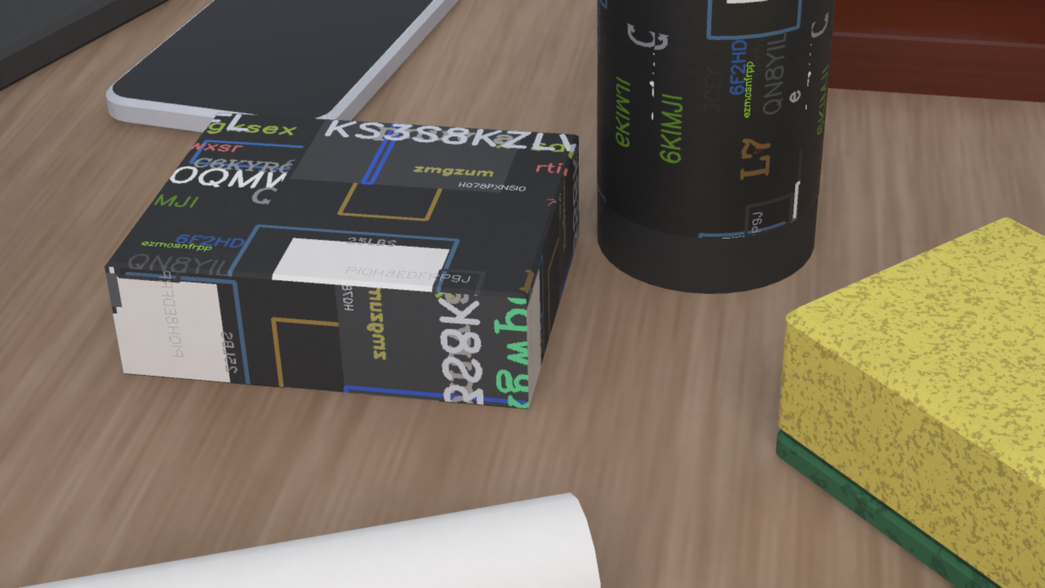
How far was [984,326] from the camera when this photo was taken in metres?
0.31

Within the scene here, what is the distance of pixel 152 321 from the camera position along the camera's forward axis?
357mm

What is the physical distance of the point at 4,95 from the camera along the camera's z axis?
1.599ft

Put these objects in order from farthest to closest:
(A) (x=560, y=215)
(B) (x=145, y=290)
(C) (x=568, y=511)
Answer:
(A) (x=560, y=215) → (B) (x=145, y=290) → (C) (x=568, y=511)

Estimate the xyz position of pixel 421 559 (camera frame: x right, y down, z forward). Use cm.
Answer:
(-1.7, 4.4, 27.7)

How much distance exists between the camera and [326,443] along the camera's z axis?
0.34m

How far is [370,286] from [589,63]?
17.7 centimetres

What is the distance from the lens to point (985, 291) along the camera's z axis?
1.059 feet

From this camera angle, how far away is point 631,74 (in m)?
0.37

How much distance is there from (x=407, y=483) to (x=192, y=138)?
167mm

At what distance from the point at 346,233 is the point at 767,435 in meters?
0.10

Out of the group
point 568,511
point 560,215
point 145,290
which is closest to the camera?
point 568,511

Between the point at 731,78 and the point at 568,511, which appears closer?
the point at 568,511

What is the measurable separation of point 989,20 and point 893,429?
245mm

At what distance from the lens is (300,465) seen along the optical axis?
0.34 metres

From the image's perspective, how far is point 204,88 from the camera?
46.9cm

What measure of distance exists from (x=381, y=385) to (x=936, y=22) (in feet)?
0.79

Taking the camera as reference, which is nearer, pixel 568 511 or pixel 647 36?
pixel 568 511

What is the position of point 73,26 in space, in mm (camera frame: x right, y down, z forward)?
(-135, -81, 507)

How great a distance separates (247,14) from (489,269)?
0.20m

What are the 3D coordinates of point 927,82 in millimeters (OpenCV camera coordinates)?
(114, -60, 473)

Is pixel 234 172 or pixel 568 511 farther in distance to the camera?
pixel 234 172

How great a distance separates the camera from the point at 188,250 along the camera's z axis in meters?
0.35
